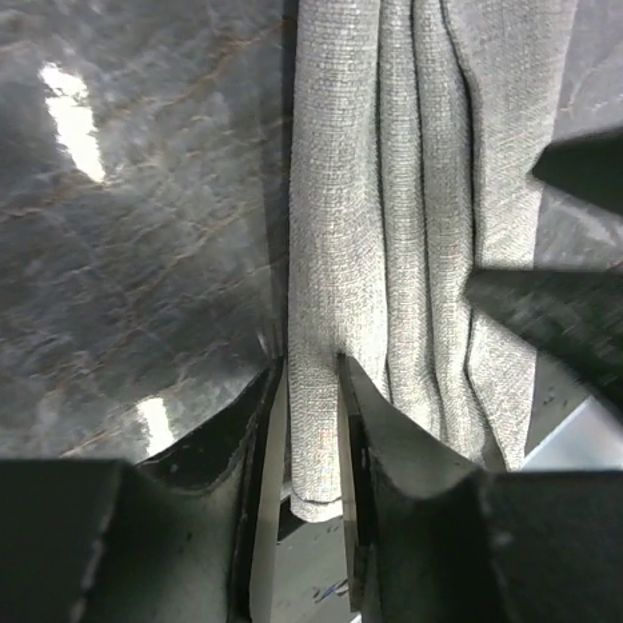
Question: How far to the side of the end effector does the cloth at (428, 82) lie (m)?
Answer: right 0.030 metres

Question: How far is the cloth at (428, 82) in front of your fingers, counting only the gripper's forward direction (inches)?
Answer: 1.7 inches

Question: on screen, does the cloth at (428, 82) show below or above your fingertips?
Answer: above

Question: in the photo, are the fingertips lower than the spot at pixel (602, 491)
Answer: no

